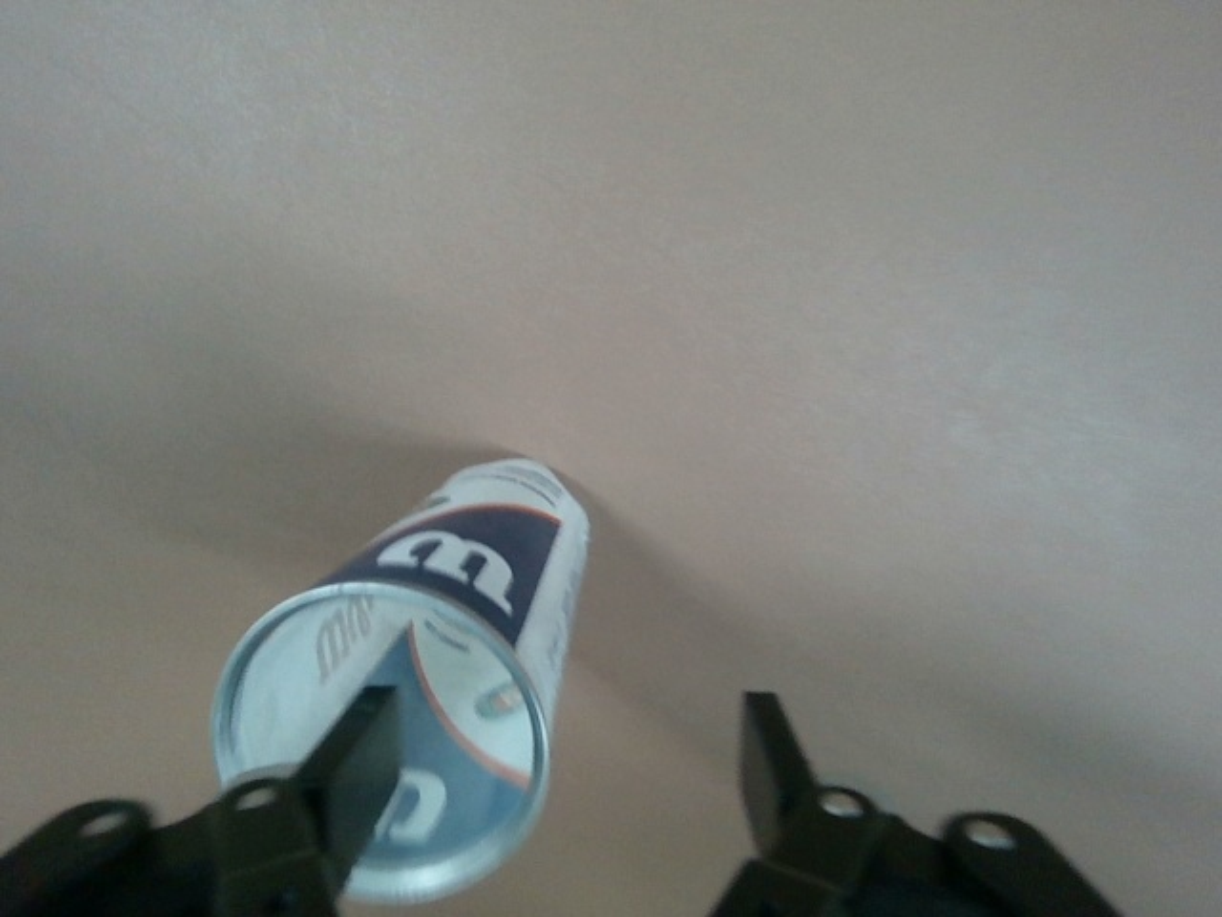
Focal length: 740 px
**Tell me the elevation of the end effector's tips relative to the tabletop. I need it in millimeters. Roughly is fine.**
204

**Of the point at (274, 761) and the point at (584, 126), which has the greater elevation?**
point at (274, 761)

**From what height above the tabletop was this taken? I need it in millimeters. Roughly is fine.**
355

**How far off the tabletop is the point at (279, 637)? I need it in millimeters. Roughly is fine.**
188

